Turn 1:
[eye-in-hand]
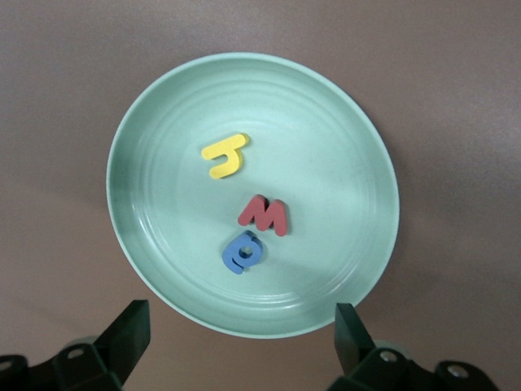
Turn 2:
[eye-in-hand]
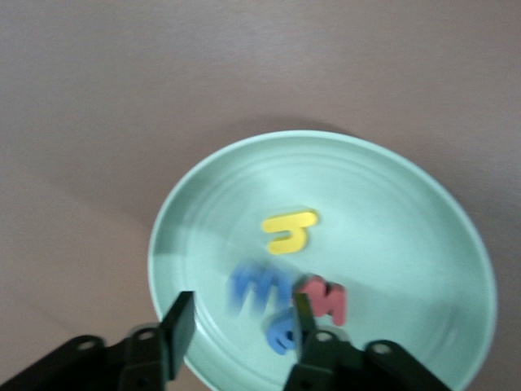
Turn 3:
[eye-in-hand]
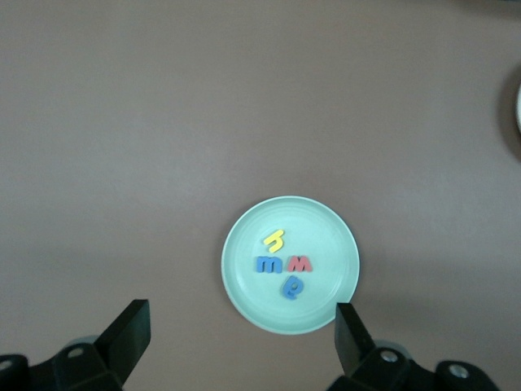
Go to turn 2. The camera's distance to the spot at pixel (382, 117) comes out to 174 mm.
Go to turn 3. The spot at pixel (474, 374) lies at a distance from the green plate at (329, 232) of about 387 mm.
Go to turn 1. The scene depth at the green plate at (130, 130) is 213 mm.
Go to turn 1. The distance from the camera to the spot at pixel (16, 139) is 264 mm.
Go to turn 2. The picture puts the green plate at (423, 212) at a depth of 170 mm.
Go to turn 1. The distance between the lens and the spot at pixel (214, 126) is 220 mm.
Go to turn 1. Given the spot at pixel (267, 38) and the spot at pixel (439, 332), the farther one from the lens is the spot at pixel (439, 332).
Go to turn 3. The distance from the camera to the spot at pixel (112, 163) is 502 mm.
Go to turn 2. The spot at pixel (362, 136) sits 179 mm from the camera.
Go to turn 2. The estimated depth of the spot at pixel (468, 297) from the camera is 168 mm.
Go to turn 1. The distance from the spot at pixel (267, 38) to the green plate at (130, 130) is 110 mm.
